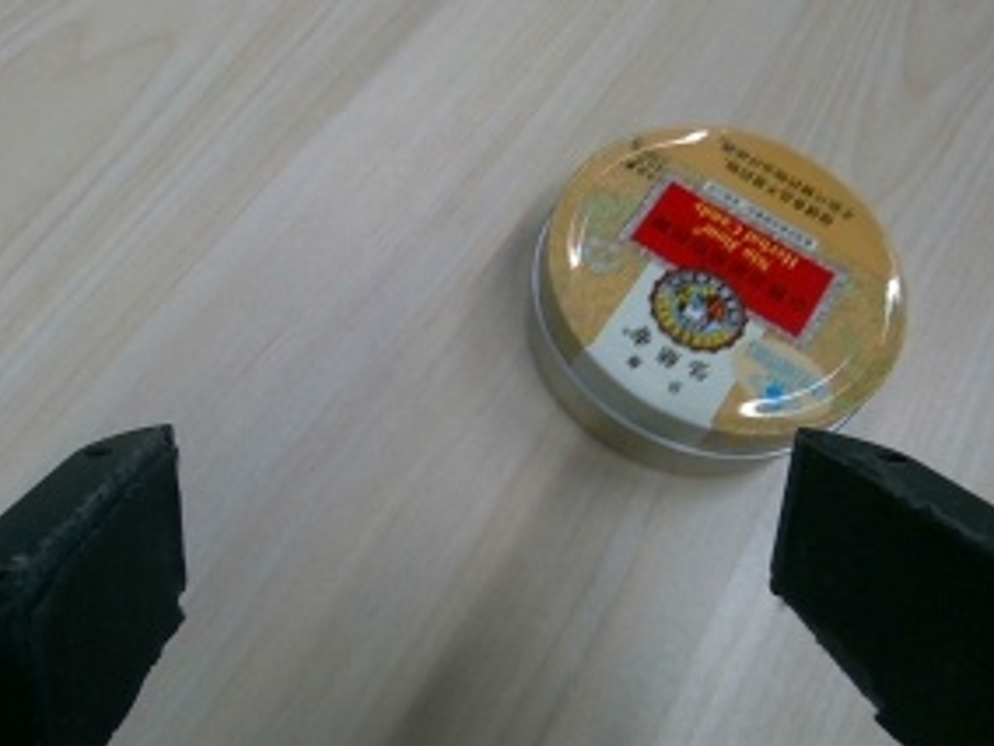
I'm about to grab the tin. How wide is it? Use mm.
71
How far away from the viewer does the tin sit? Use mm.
143
